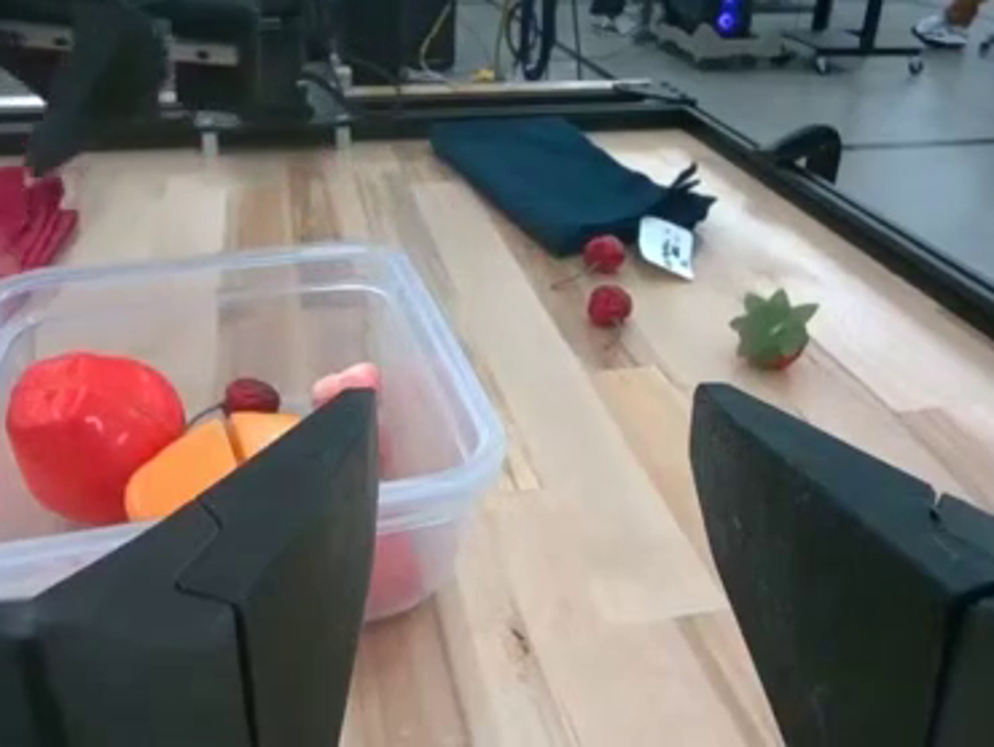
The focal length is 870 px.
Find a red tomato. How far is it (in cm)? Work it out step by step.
Position in the image: (95, 407)
Edges: (37, 501), (128, 361)
Span in the image = sqrt((128 - 37)^2 + (501 - 361)^2) = 167 px
Real span ≈ 5.5 cm
Depth = focal length * real span / span in the image = 870 * 5.5 / 167 = 28.7 cm
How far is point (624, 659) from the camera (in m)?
0.275
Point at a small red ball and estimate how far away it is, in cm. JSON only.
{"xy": [608, 302], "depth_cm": 46.2}
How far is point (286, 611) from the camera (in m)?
0.065
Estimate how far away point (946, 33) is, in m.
4.609
